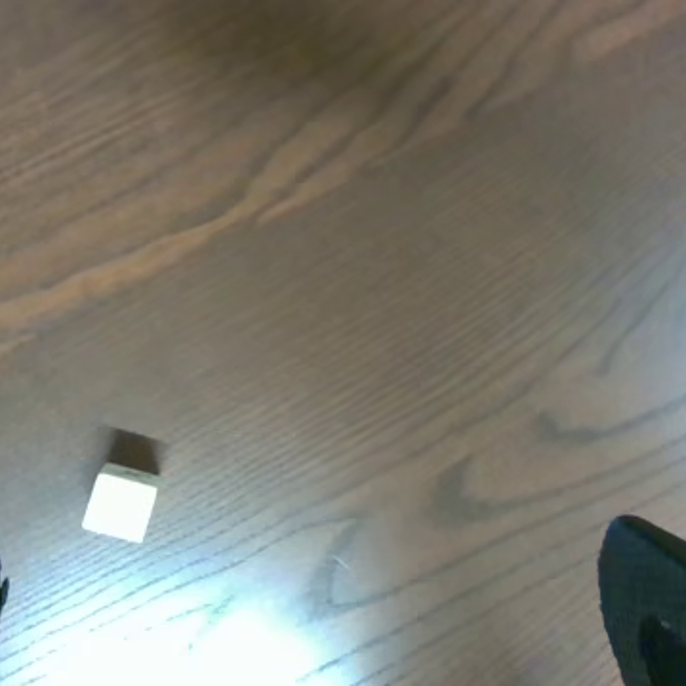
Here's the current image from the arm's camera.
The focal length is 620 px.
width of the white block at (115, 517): 0.031 m.
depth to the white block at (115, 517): 0.313 m.
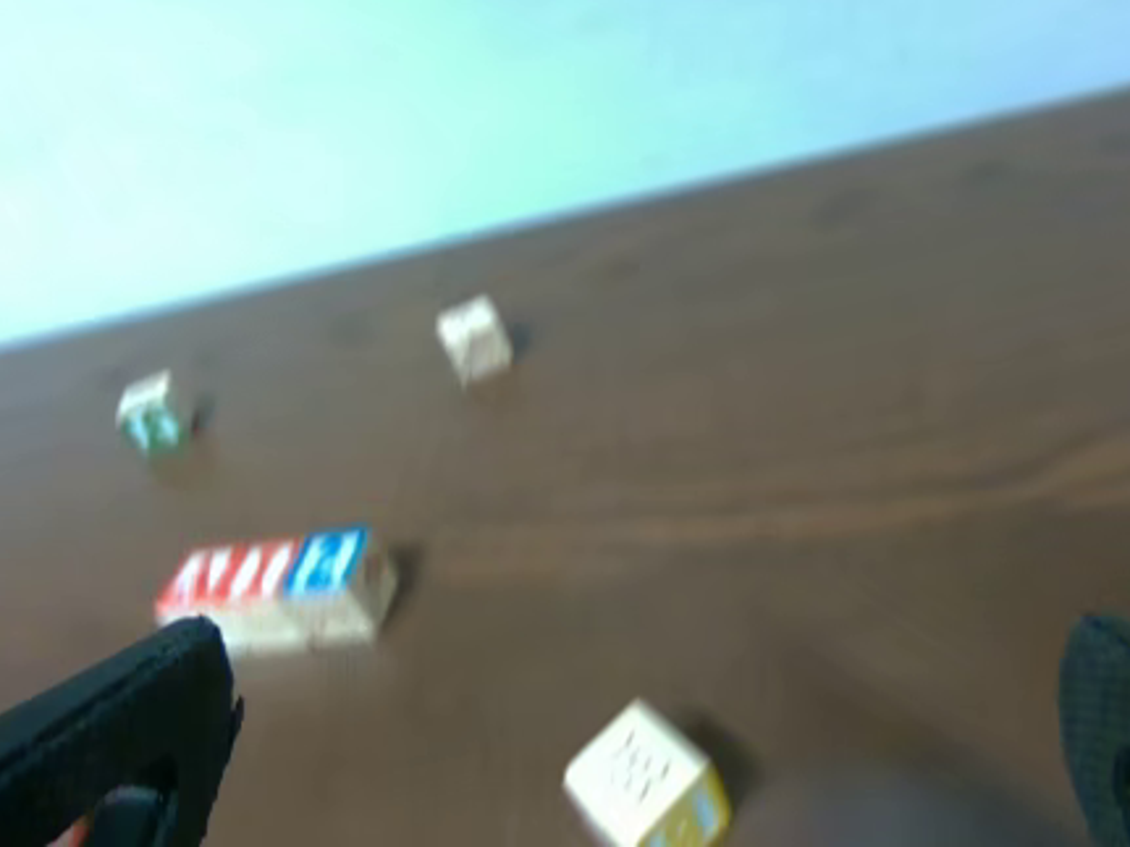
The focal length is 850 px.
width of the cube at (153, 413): 0.037 m.
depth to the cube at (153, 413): 0.498 m.
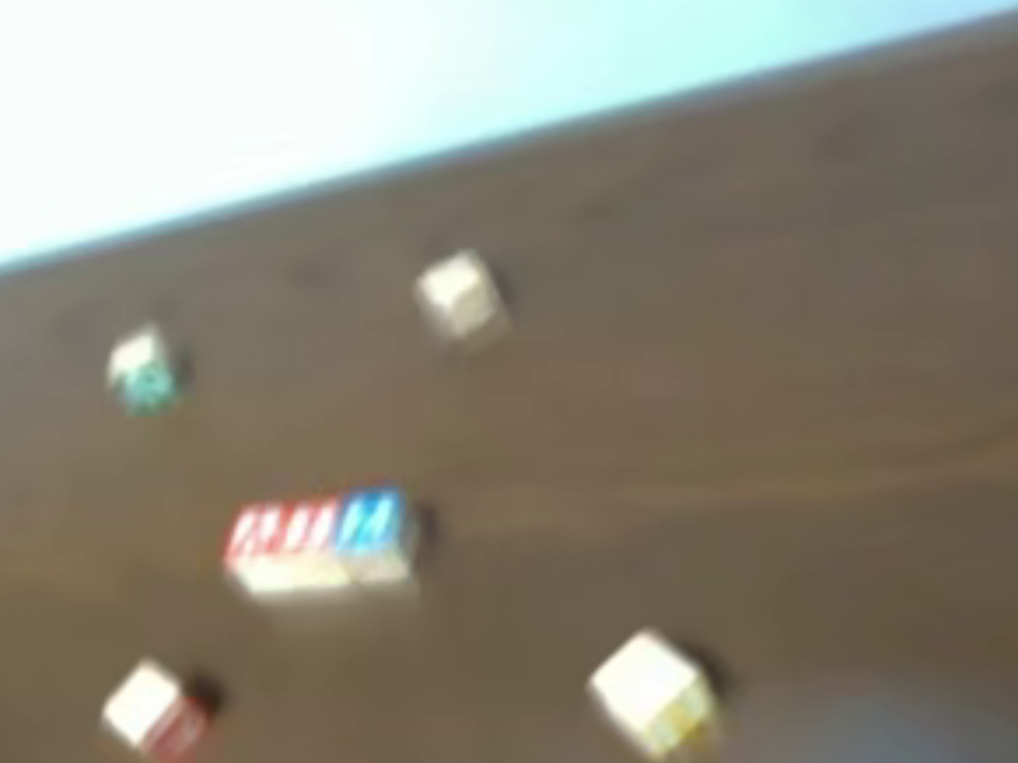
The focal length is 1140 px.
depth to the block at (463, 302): 0.625 m.
